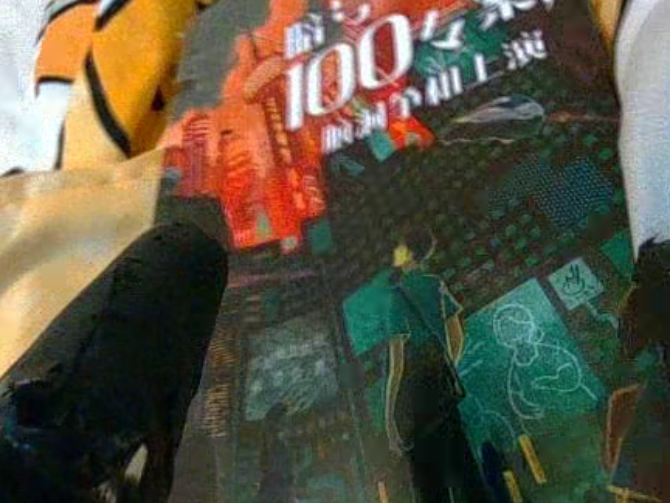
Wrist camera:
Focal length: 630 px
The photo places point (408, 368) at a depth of 13.5 centimeters.
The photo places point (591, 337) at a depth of 11.5 centimeters.
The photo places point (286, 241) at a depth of 17.1 centimeters.
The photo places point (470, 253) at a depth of 13.5 centimeters.
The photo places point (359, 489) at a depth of 13.3 centimeters.
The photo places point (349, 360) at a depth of 14.5 centimeters.
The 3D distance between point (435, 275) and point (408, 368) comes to 2.1 centimeters.
